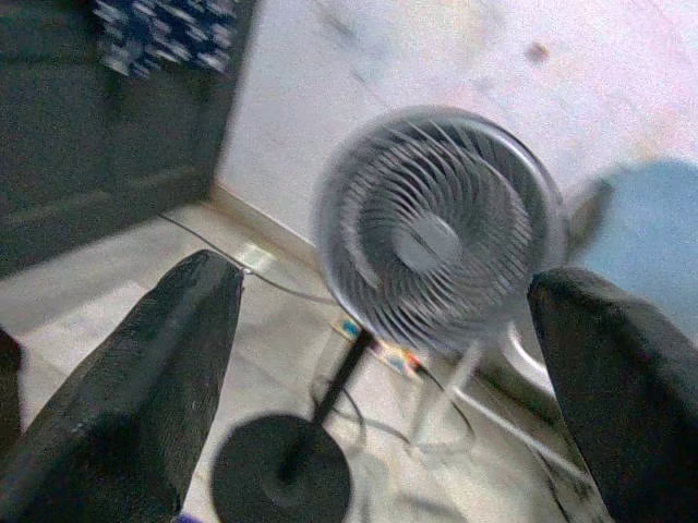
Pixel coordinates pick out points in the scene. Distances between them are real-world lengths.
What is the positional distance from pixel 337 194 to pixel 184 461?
420mm

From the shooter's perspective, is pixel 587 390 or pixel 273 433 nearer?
pixel 587 390

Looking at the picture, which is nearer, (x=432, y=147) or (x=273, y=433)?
(x=432, y=147)

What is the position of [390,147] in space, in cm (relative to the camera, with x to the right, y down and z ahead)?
(4.4, -11.2, 45.3)

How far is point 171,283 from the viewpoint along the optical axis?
8.0 centimetres

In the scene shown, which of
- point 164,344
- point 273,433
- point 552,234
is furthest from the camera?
point 273,433

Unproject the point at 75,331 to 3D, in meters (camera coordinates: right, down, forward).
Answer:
(-0.569, 0.155, 0.933)

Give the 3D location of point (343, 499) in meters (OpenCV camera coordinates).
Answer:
(-0.010, 0.462, 0.851)

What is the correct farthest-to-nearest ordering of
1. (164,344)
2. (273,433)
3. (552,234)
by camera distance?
(273,433) → (552,234) → (164,344)

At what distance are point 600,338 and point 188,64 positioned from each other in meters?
1.131

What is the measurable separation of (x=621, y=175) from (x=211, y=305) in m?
1.123

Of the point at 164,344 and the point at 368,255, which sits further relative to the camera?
the point at 368,255

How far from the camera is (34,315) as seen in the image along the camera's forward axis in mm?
930

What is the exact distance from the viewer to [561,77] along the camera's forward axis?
3.291 ft

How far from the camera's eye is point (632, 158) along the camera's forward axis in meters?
1.004

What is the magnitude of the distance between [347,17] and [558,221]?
0.940 metres

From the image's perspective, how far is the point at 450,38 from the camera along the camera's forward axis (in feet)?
3.483

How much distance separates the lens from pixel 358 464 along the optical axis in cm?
94.2

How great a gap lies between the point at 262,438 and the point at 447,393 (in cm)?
41.7

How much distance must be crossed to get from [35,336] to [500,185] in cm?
92.9

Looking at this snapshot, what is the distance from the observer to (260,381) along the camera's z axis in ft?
3.303

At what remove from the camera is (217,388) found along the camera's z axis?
3.49 inches

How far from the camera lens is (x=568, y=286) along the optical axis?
8.8 cm
